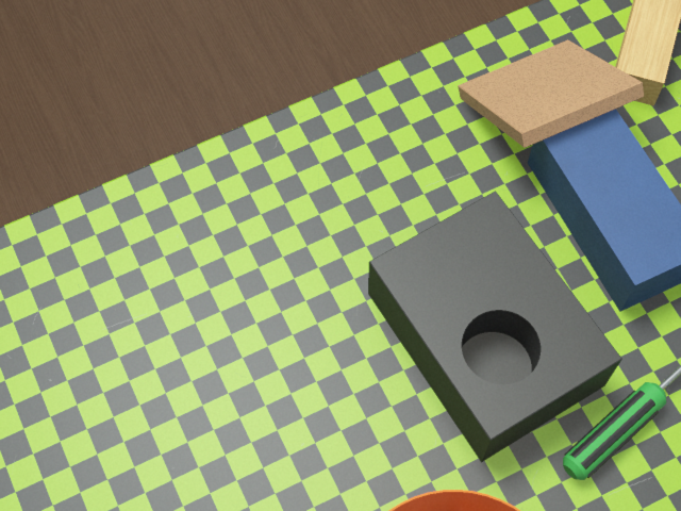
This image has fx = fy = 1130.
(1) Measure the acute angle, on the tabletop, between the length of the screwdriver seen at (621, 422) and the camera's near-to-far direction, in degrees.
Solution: 50
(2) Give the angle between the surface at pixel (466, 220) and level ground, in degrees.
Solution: 0
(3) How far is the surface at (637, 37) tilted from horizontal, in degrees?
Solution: 0
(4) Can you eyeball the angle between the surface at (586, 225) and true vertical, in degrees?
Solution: 0
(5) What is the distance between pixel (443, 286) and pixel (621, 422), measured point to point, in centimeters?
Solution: 12
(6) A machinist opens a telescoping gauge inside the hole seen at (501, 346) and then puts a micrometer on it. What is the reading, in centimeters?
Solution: 4
